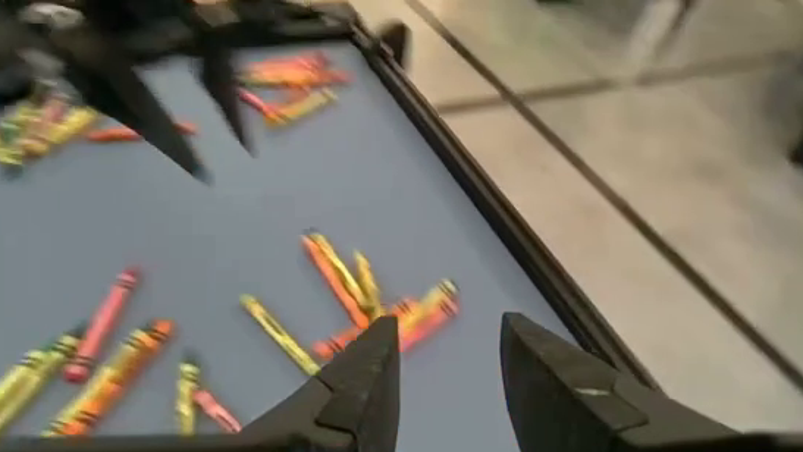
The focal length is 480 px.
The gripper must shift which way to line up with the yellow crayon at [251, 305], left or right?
Left.
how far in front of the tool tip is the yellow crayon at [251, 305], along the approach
About 8.2 inches.
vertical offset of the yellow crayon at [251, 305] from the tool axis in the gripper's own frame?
Down: 3.6 inches.
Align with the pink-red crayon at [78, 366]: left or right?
Left.
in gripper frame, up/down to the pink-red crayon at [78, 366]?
Down: 4.2 inches.
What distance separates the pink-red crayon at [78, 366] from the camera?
About 11.6 inches.
